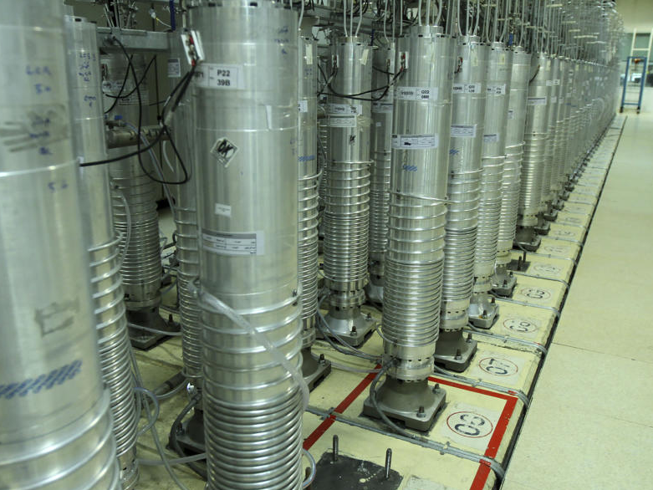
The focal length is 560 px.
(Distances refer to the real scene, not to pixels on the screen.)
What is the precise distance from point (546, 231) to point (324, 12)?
3397 mm

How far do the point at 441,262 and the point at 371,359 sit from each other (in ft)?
3.04

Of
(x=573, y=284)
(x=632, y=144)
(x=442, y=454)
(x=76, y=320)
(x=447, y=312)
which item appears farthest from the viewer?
(x=632, y=144)

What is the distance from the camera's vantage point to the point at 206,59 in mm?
1355

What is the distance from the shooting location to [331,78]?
10.4 feet

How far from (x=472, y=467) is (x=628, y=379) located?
1379mm

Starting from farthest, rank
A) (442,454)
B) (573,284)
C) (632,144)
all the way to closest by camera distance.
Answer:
(632,144) > (573,284) > (442,454)

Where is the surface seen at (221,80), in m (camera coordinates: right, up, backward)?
(-0.25, 0.40, -1.35)

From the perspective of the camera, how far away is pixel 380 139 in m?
3.93

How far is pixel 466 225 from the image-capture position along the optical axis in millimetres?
3083

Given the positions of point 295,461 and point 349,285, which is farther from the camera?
point 349,285

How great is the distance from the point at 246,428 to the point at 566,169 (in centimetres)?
670

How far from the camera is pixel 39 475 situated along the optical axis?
938mm

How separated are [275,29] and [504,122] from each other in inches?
98.5

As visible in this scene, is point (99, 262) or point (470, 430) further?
point (470, 430)

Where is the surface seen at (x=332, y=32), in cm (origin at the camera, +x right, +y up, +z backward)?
(4, 134, -353)

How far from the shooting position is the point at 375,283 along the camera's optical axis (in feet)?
13.5

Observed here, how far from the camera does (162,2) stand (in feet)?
9.29

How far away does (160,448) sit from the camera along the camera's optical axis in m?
2.05

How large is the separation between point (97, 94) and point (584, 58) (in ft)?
26.4

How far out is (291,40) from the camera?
56.5 inches

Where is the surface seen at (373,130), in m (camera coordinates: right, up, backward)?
(0.33, 0.81, -3.97)

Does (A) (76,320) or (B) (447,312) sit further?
(B) (447,312)
